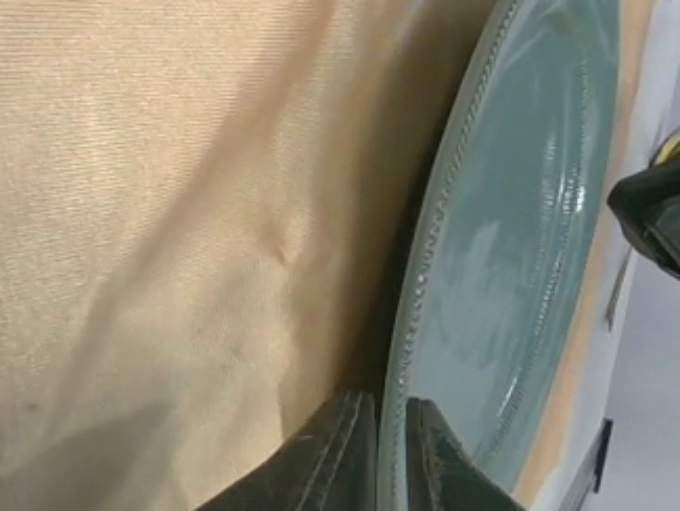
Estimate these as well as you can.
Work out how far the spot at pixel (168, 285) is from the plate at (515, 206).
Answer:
About 0.182 m.
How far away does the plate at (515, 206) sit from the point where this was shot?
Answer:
About 0.288 m.
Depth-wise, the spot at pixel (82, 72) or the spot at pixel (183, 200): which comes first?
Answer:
The spot at pixel (82, 72).
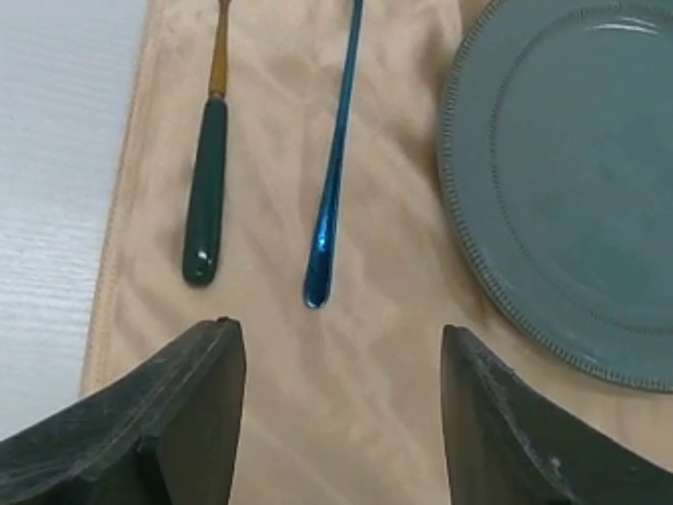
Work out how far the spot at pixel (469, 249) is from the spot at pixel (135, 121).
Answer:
About 0.156 m.
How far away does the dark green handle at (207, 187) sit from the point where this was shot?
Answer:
About 0.337 m.
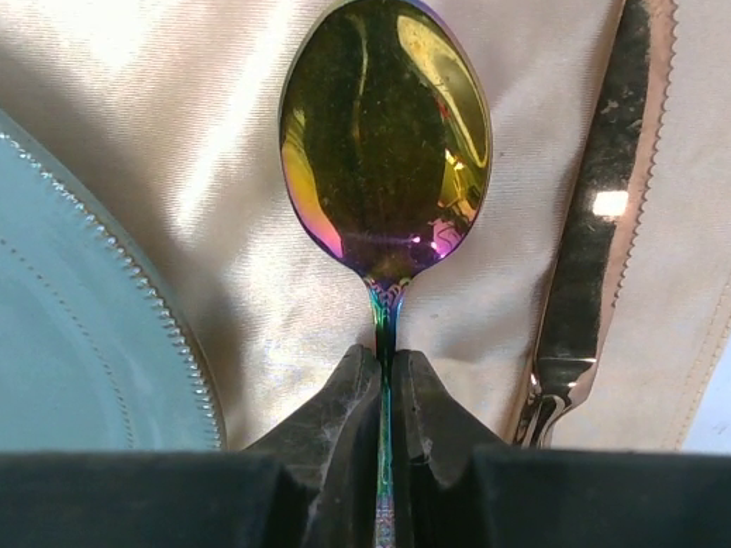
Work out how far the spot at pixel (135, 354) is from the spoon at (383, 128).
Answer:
About 0.083 m.
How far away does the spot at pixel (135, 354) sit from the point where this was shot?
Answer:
About 0.139 m.
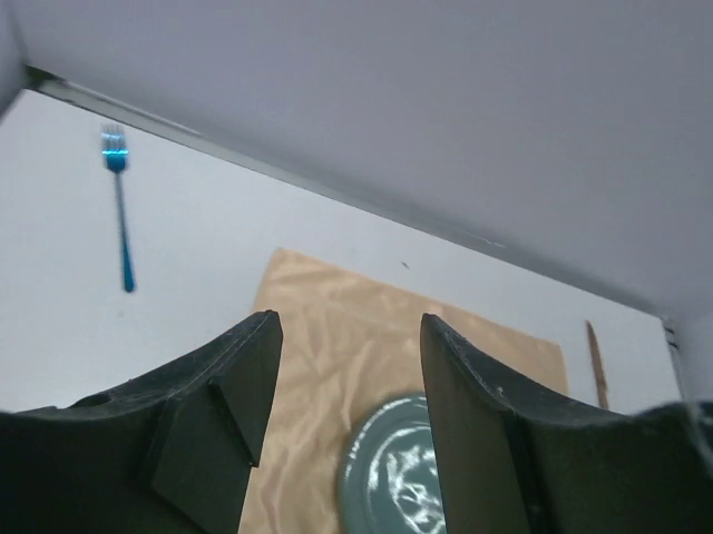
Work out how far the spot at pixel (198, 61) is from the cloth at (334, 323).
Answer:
About 0.351 m.
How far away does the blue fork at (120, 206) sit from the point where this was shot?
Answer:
About 0.509 m.
